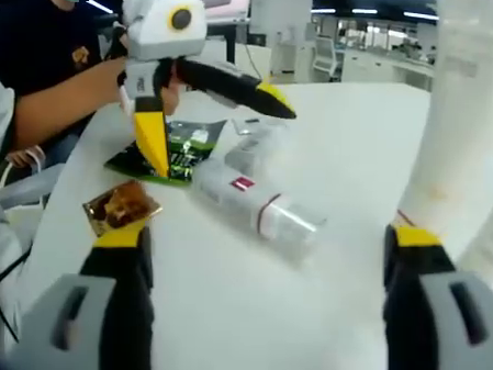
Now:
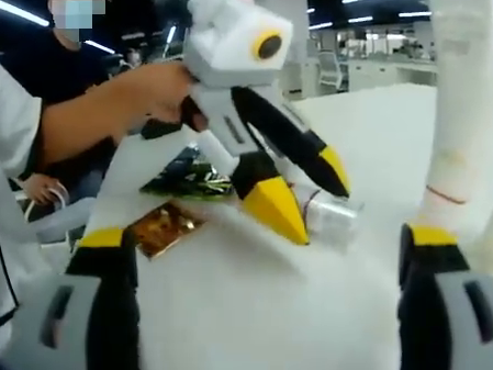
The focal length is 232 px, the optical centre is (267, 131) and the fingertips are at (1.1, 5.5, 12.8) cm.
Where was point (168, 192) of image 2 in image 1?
[132, 170]
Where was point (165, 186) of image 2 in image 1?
[129, 162]
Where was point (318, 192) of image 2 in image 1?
[279, 196]
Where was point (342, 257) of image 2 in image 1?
[294, 271]
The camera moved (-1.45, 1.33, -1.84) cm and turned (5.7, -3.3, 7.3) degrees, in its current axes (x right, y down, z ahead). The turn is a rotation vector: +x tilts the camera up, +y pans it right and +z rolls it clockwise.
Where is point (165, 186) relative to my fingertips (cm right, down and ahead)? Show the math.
In image 1: (129, 162)
Lens distortion: too large to triangulate
Depth by eye ≈ 25.4 cm
Right of the camera ≈ -12.3 cm
Down from the camera ≈ 6.6 cm
Offset = (right, down, depth) - fingertips = (-12.3, 6.6, 25.4) - (1.1, 5.5, 12.8) = (-13.4, 1.1, 12.6) cm
Between the fingers? no
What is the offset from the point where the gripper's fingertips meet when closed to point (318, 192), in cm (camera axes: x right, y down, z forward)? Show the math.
In image 1: (279, 196)
Lens distortion: small
Without the rotation = (279, 196) rotated by (-5.7, 3.3, -7.3) degrees = (303, 219)
Parallax in y = 219 - 192 = 27 px
Pixels from centre = 219 - 131 = 88 px
Depth = (focal length * move down - pixels from centre * move ahead) / parallax = (232 * 1.33 - 88 * (-1.84)) / 27 = (308.56 - (-161.92)) / 27 = 470.48 / 27 = 17.4 cm
Right of the camera ≈ 4.1 cm
Down from the camera ≈ 4.8 cm
Offset = (right, down, depth) - fingertips = (4.1, 4.8, 17.4) - (1.1, 5.5, 12.8) = (3.0, -0.7, 4.6) cm
Between the fingers? no
